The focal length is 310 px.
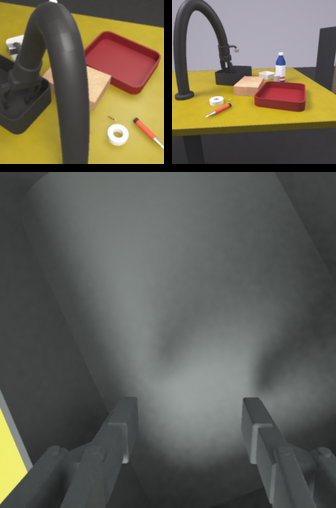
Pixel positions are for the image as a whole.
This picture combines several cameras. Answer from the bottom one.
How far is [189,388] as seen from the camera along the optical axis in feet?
0.66

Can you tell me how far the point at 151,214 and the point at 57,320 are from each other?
9.5cm

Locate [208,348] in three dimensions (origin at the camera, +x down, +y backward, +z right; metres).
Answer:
(0.005, -0.198, 0.026)

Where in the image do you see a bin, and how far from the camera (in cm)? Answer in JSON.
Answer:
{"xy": [208, 328], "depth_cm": 19.7}

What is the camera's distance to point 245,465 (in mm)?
192

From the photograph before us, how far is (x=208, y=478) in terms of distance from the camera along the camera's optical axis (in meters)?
0.20

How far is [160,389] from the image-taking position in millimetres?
208

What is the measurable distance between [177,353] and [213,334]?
1.06 inches

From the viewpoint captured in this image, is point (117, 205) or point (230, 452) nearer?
point (230, 452)

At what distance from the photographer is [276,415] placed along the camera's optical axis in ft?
0.61

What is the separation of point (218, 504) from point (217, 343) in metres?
0.10

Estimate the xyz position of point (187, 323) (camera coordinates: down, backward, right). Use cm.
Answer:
(-1.1, -20.2, 1.3)

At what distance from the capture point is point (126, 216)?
21.3 centimetres

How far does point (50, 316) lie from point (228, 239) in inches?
5.02

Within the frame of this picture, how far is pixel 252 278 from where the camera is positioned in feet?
0.62

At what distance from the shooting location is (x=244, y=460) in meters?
0.19
